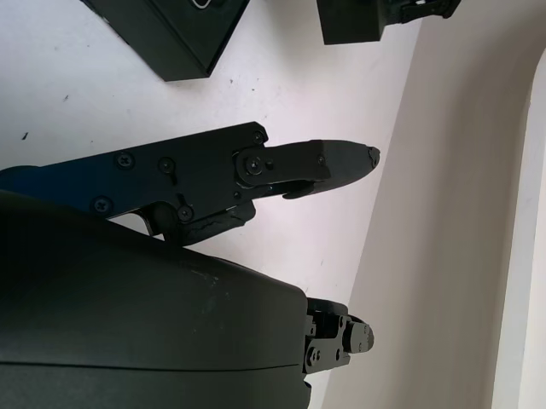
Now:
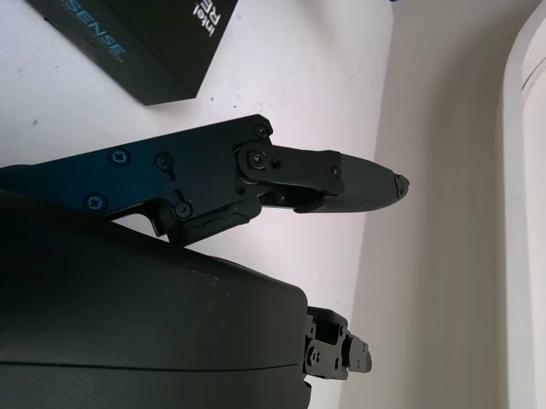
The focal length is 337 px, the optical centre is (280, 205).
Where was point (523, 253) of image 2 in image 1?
[524, 259]
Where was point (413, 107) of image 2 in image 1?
[435, 101]
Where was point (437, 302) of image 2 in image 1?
[433, 297]
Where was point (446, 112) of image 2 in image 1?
[468, 109]
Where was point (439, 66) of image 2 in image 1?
[468, 59]
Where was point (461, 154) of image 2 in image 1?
[478, 154]
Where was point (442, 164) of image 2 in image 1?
[457, 162]
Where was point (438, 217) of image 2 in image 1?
[446, 214]
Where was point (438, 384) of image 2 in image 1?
[424, 373]
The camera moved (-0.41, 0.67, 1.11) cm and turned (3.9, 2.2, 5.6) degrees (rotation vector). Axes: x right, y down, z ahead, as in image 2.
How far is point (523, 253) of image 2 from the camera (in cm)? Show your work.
In image 1: (524, 259)
Lens distortion: small
With the camera's turn undone = (524, 259) rotated by (-3.9, -2.2, -5.6) degrees = (512, 258)
Disparity in x = 512 - 523 = -11 px
Pixels from centre = 512 - 280 = 232 px
Depth = (focal length * move right - pixels from centre * move ahead) / disparity = (337 * (-0.41) - 232 * 1.11) / (-11) = (-138.17 - 257.52) / (-11) = -395.69 / (-11) = 36.0 cm
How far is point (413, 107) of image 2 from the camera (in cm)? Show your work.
In image 1: (435, 101)
Lens distortion: small
With the camera's turn undone = (435, 101) rotated by (-3.9, -2.2, -5.6) degrees = (407, 114)
Disparity in y = 114 - 107 = 7 px, too small to triangulate
Depth by eye ~ 55.5 cm
